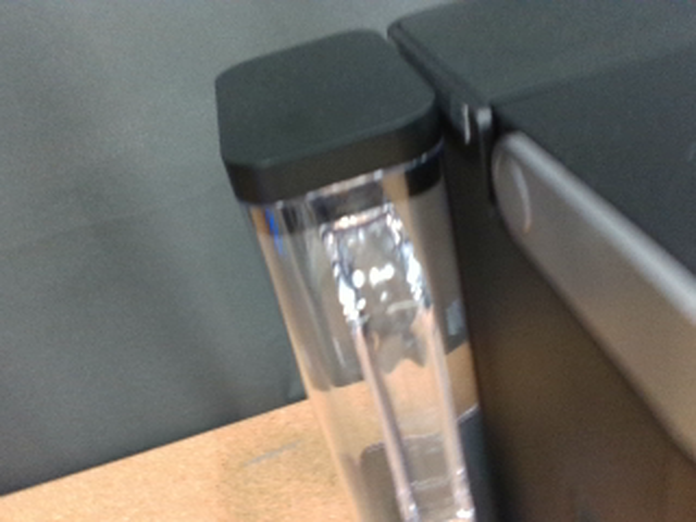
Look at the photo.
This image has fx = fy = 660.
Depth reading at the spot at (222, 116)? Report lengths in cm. around 26 cm
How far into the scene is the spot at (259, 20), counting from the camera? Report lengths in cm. around 43 cm
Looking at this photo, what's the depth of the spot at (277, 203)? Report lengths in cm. around 22 cm
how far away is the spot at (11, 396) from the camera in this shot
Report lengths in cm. around 52 cm
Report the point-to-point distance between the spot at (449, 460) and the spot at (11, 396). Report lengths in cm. around 40 cm
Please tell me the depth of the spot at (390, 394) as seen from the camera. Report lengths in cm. around 23 cm
